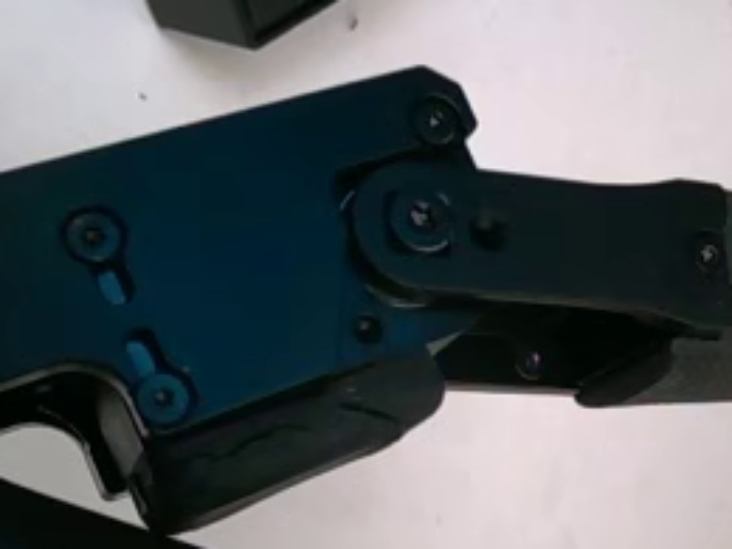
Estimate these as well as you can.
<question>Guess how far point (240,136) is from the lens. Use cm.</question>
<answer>8.8</answer>
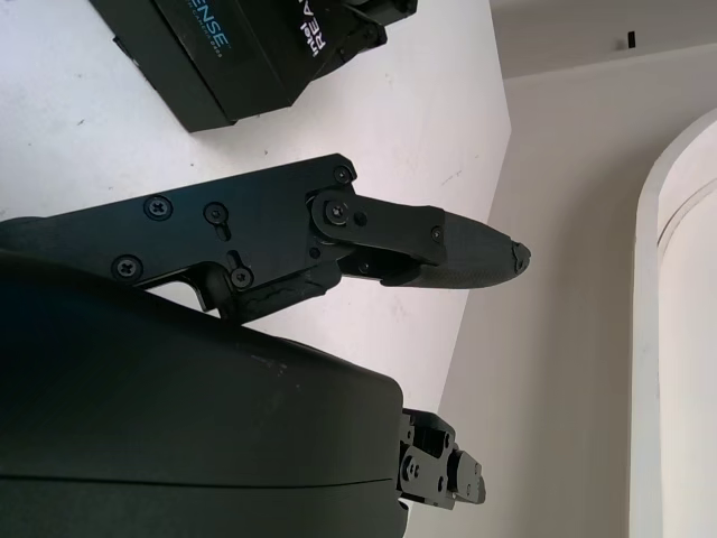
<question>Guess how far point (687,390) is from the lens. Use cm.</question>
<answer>82.2</answer>
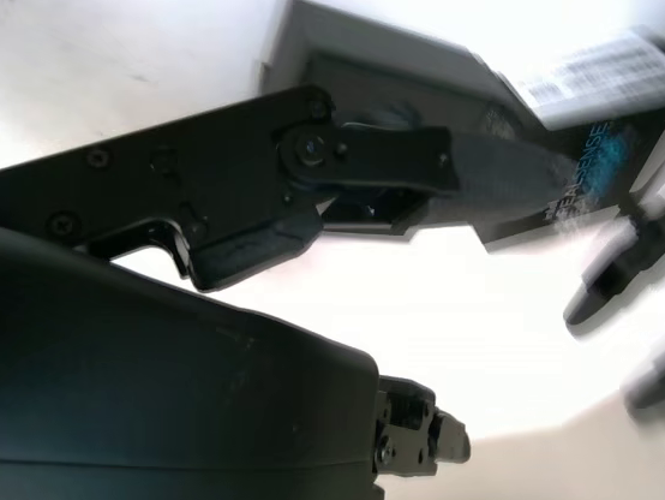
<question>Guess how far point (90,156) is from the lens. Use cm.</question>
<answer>7.3</answer>
